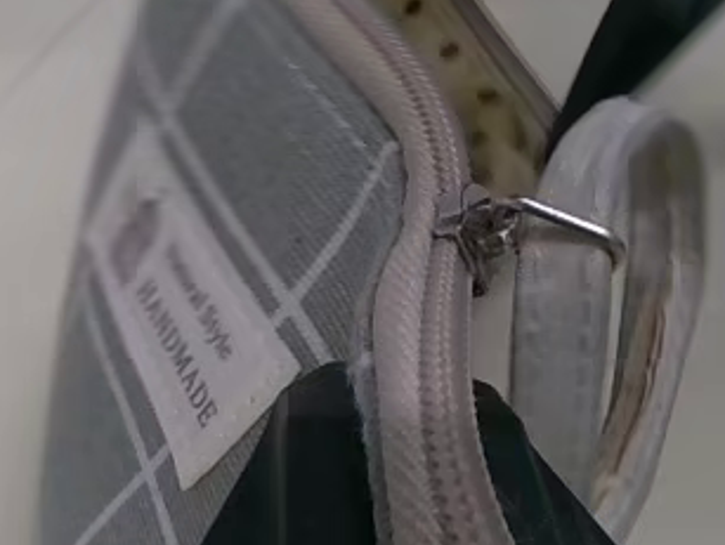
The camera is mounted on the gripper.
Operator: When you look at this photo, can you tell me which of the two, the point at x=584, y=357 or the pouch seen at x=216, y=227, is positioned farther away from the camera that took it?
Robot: The pouch seen at x=216, y=227, by depth.
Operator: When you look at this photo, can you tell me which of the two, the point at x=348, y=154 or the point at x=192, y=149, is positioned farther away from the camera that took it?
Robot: The point at x=192, y=149, by depth.
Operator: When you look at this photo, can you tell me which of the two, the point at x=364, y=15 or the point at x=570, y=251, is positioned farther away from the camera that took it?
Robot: The point at x=364, y=15, by depth.
